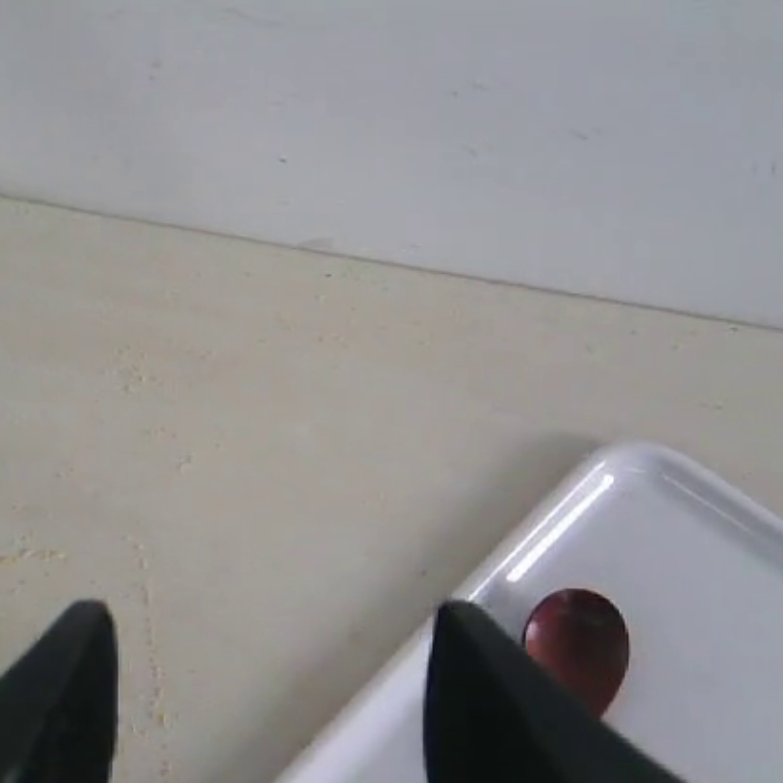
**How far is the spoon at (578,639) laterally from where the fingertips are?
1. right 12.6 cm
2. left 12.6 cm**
1. right 12.6 cm

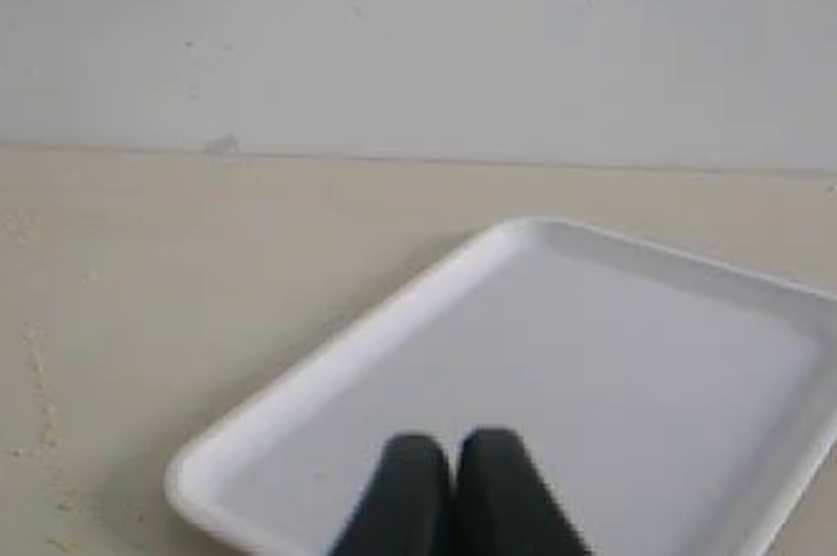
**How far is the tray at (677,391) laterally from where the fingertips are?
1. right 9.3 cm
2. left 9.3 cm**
1. right 9.3 cm

